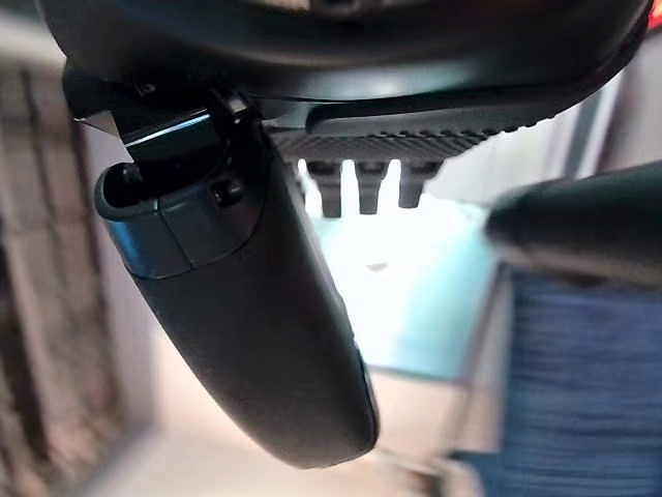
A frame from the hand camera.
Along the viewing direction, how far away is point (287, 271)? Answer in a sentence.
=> That's 6.1 centimeters.
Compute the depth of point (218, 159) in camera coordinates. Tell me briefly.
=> 5.0 centimeters.
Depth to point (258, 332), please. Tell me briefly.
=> Approximately 6.6 centimeters.
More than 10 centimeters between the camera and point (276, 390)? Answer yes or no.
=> no
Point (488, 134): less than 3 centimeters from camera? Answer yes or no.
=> no
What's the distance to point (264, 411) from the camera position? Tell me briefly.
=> Looks like 7.8 centimeters.
